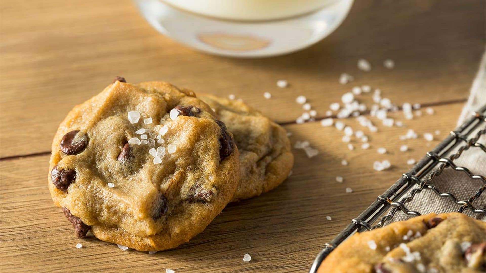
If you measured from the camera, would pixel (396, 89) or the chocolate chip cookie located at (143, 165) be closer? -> The chocolate chip cookie located at (143, 165).
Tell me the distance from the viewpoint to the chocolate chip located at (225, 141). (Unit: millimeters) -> 291 millimeters.
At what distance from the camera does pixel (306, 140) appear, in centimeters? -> 34.9 centimeters.
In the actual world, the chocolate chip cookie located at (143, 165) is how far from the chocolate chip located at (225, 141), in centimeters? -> 3.0 centimeters.
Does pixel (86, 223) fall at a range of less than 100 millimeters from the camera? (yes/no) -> No.
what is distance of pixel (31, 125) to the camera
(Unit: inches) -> 13.7 inches.
